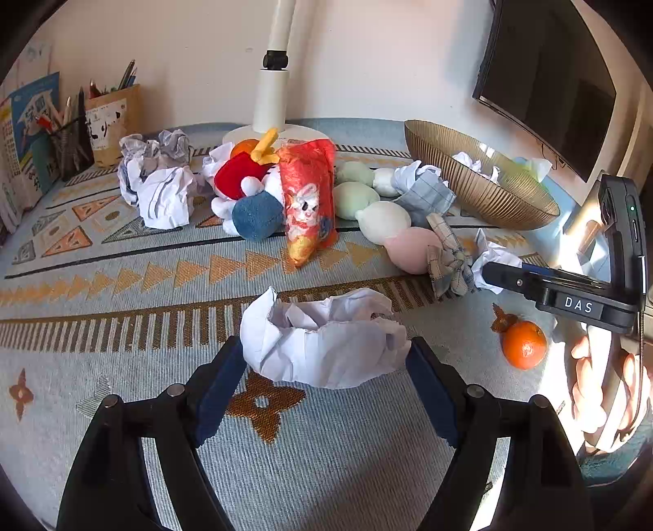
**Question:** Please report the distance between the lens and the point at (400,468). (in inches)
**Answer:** 3.8 in

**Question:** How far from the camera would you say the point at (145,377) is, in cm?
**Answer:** 10.5 cm

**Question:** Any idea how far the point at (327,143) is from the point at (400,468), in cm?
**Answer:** 20.8 cm

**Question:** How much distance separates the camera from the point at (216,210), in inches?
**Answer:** 6.5 in

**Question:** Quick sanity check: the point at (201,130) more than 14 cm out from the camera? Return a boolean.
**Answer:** True

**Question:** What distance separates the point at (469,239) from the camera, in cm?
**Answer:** 24.6 cm

